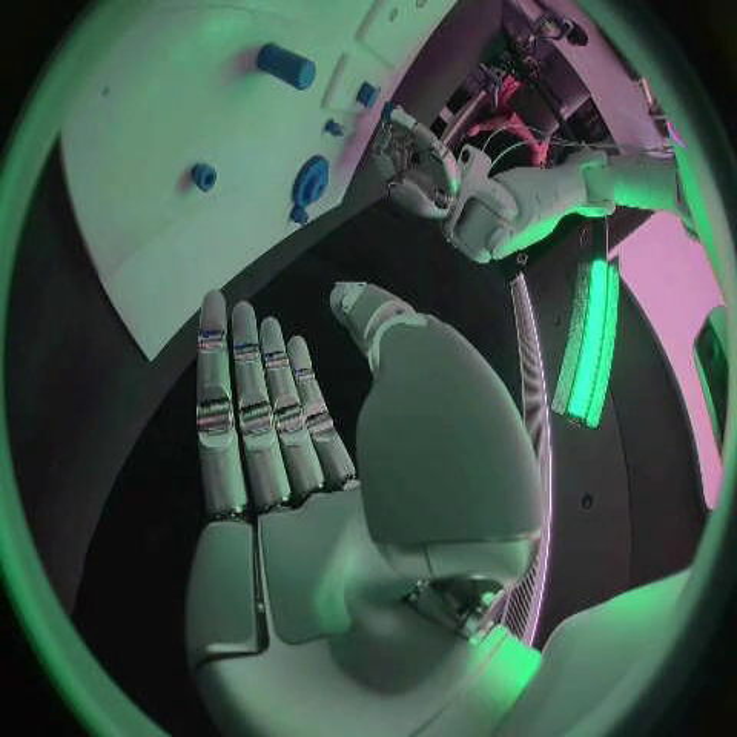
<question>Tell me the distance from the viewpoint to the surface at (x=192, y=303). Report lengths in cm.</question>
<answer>about 16.9 cm</answer>
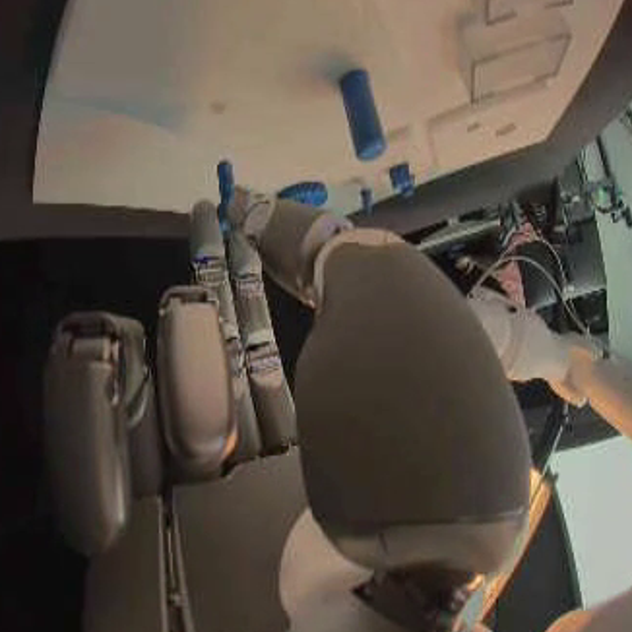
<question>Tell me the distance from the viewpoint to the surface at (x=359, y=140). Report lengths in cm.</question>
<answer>about 11.5 cm</answer>
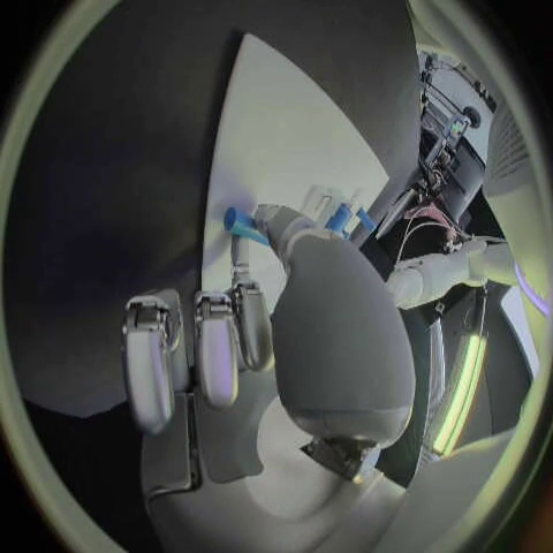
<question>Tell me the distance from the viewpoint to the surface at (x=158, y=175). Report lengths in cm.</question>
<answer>about 6.5 cm</answer>
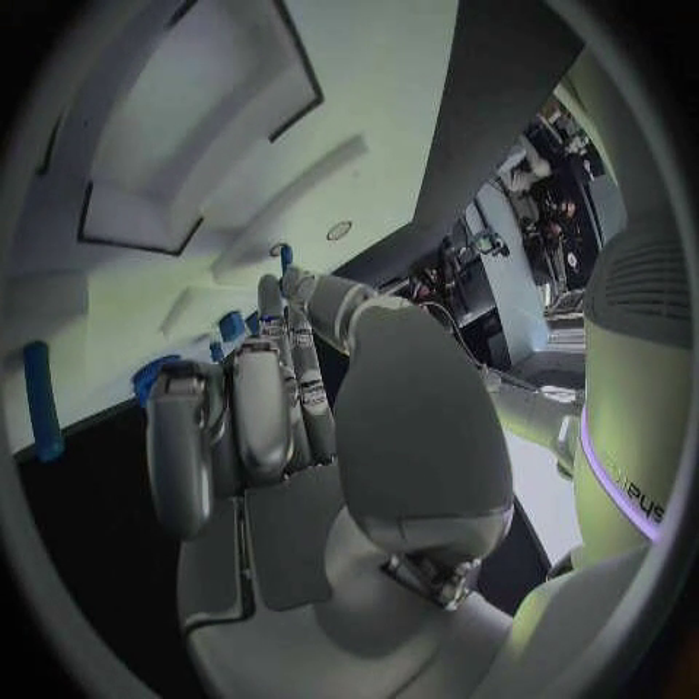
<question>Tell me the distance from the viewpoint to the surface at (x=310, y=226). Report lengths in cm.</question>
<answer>about 12.3 cm</answer>
